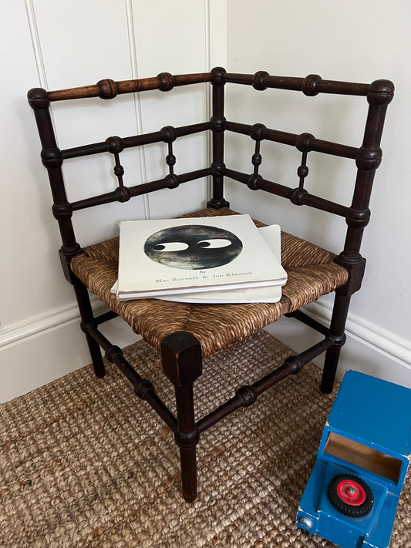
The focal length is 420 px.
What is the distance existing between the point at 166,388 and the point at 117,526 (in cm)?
29

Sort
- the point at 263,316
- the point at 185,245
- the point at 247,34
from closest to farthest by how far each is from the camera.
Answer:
the point at 263,316, the point at 185,245, the point at 247,34

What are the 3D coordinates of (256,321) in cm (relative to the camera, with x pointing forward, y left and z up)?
(58, -7, -7)

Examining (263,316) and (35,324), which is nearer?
(263,316)

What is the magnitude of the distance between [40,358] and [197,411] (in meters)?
0.35

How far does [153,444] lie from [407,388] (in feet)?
1.54

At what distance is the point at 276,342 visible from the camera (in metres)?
1.03

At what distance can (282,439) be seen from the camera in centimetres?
79

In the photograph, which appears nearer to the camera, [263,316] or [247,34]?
[263,316]

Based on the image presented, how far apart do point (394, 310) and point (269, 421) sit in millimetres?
318

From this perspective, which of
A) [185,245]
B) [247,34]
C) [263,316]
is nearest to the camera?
[263,316]

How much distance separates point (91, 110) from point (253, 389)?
1.86 feet

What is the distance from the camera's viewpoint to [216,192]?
36.2 inches

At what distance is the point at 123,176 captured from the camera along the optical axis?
33.6 inches

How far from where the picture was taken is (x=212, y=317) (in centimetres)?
58

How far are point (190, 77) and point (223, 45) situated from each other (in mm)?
160

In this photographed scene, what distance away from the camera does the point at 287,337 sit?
1010mm

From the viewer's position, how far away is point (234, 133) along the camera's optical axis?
36.7 inches

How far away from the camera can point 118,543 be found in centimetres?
64

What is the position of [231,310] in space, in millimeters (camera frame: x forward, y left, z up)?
(591, -36, -52)

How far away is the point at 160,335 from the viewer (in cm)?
55

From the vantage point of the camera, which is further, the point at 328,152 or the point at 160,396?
the point at 160,396

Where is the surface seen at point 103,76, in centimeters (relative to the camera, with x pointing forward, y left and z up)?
(76, 18, 35)
